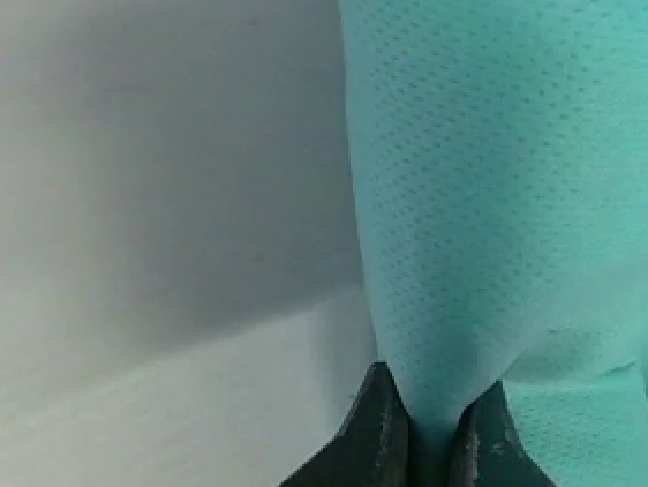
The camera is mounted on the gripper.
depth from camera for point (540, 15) 0.106 m
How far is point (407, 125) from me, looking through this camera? 0.116 m
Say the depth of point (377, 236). 0.123 m
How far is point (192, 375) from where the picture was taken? 0.162 m
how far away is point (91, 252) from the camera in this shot 0.145 m
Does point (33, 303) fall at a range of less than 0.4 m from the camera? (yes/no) yes
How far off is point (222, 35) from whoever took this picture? 0.136 m
